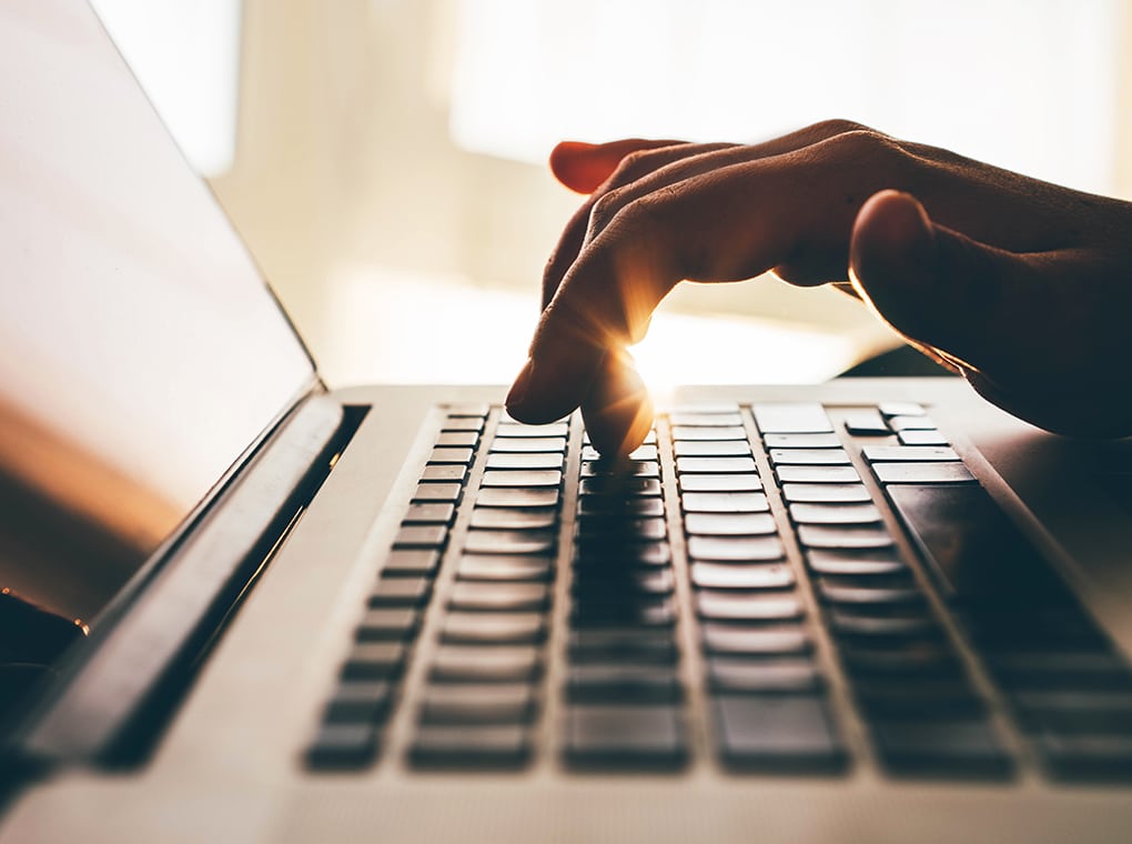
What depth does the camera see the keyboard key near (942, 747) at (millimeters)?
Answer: 135 millimeters
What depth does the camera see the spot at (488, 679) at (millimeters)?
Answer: 147 millimeters
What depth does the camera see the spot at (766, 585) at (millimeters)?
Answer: 165 millimeters
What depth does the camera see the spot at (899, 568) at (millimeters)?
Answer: 170 millimeters
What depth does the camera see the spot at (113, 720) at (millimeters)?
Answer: 143 millimeters
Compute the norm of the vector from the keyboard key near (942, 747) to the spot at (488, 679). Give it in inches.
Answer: 2 inches
